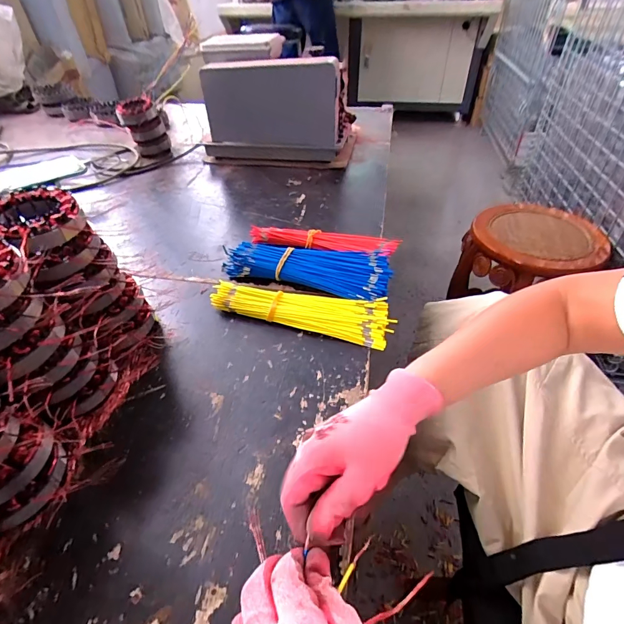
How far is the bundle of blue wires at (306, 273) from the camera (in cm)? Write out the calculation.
Edge pixels: (223, 263), (391, 278)
True size ≈ 25.5 cm
Size in the image = √((391 − 223)² + (278 − 263)²) = 169 px
Focal length ≈ 380 px
Depth = focal length × true size ÷ size in the image = 380 × 25.5 ÷ 169 = 57.3 cm
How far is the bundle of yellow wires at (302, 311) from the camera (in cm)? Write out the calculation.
Edge pixels: (214, 285), (392, 330)
True size ≈ 25.2 cm
Size in the image = √((392 − 214)² + (330 − 285)²) = 184 px
Depth = focal length × true size ÷ size in the image = 380 × 25.2 ÷ 184 = 52.0 cm
